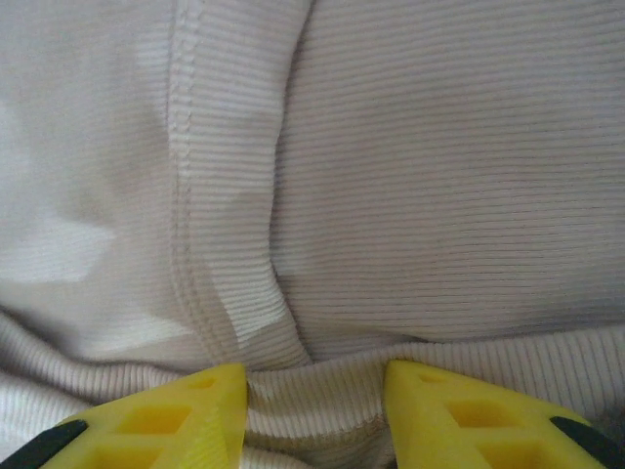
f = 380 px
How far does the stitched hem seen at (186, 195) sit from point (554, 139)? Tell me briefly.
It's about 3.0in.
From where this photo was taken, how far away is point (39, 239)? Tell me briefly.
Close to 3.9in.
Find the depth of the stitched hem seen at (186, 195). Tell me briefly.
3.2in or so.
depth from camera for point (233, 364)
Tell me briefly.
Roughly 3.4in.
